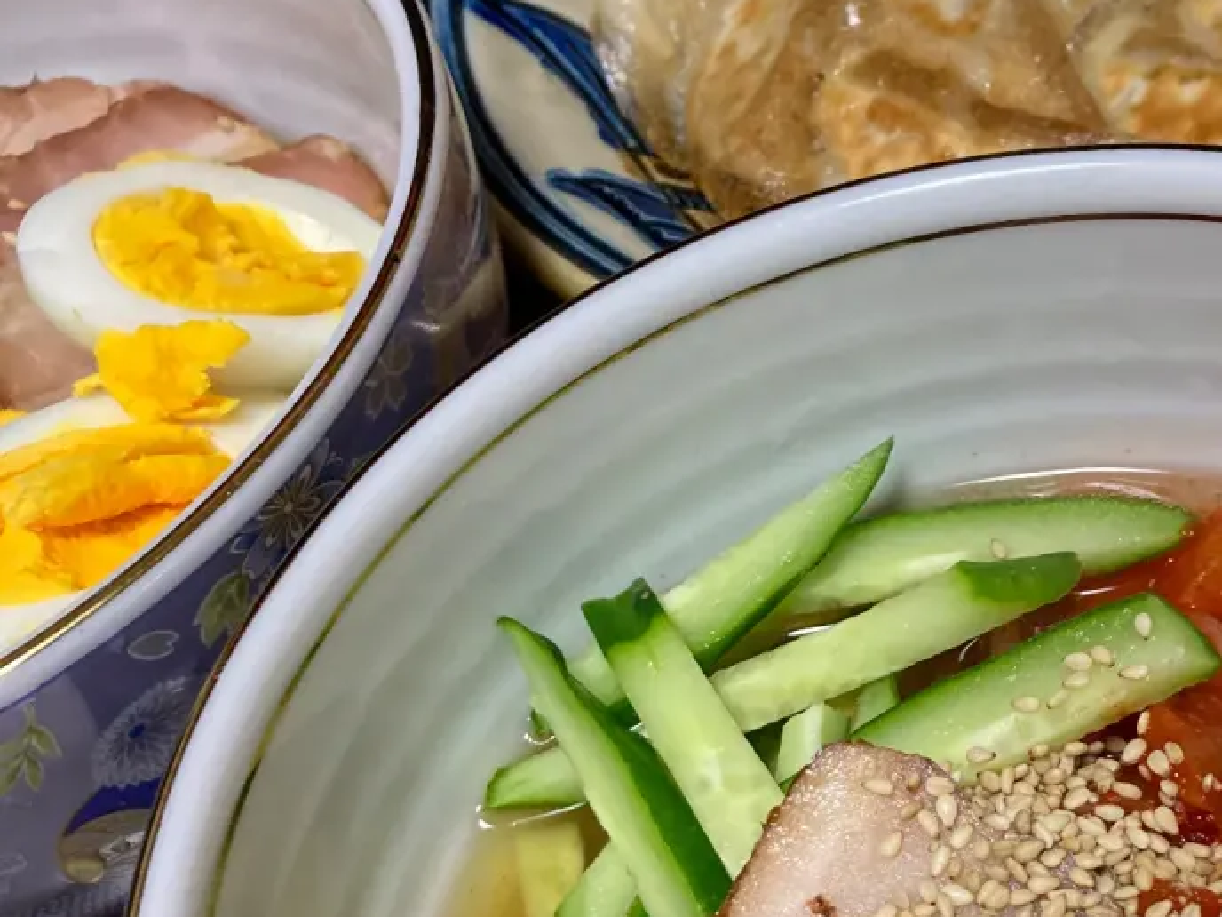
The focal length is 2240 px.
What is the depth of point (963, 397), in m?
0.267
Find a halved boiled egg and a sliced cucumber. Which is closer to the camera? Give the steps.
Halved boiled egg: at (201, 258), depth: about 30.7 cm
Sliced cucumber: at (983, 535), depth: about 26.6 cm
Comparison: 26.6 < 30.7
Closer to the camera: sliced cucumber
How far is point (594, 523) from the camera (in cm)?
25.4
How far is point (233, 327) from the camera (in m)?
0.293
